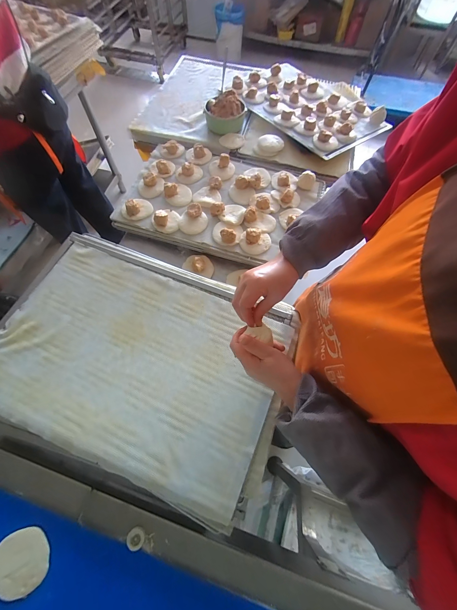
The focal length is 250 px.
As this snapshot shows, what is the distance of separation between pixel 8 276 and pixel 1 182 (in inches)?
28.77

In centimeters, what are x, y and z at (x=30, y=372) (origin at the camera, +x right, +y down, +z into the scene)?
(-40.5, 13.7, 50.3)

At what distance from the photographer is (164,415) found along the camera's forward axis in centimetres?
47.7

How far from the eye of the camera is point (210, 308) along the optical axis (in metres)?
0.570

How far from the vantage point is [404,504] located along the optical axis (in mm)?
254

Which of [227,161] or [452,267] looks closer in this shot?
[452,267]

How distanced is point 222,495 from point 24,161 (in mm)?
1249

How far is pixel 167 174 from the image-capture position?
0.837 m

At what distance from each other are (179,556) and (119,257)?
24.52 inches

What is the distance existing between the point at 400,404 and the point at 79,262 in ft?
2.246

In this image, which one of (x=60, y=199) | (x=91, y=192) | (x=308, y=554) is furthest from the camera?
(x=91, y=192)

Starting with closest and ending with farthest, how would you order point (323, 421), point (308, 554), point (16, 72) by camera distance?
point (323, 421), point (308, 554), point (16, 72)

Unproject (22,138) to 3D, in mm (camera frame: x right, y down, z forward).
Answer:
(-709, -571, 844)

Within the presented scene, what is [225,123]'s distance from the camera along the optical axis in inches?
35.29

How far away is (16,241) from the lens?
1.574 meters

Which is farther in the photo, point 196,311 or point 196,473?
point 196,311

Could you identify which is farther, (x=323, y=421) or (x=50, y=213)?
(x=50, y=213)

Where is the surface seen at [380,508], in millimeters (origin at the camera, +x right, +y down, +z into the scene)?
(163, 219, 264)

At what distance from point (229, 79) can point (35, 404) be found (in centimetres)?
133.8

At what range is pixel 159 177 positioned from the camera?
0.814 meters

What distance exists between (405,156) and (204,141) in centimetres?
77.3

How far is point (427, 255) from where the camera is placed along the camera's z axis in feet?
0.647

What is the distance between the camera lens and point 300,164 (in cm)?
85.1
